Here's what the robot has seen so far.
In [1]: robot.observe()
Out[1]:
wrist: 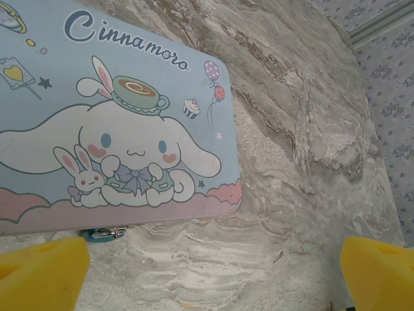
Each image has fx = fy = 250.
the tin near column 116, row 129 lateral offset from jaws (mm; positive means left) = 56
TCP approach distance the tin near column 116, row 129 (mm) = 68
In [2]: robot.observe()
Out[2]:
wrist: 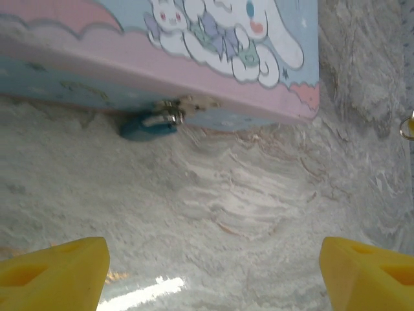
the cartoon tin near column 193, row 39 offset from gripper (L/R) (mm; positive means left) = 8
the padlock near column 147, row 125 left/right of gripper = left
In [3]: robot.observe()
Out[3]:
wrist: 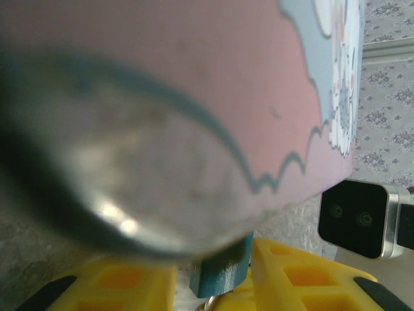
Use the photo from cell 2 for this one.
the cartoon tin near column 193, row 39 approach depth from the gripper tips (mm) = 37
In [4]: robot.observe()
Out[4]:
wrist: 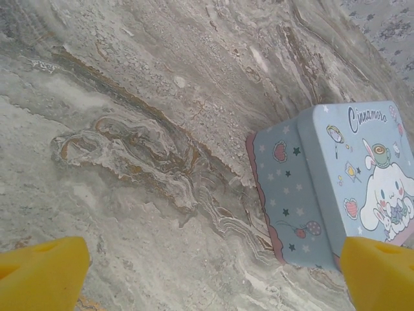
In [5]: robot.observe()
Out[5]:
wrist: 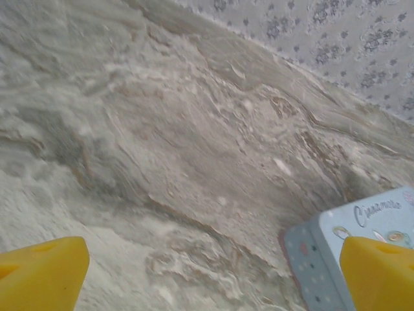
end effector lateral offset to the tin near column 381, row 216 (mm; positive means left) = -186
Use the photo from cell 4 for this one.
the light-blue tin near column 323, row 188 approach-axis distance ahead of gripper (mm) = 84
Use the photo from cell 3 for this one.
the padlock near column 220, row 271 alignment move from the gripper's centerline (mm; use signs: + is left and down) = (-2, 5)
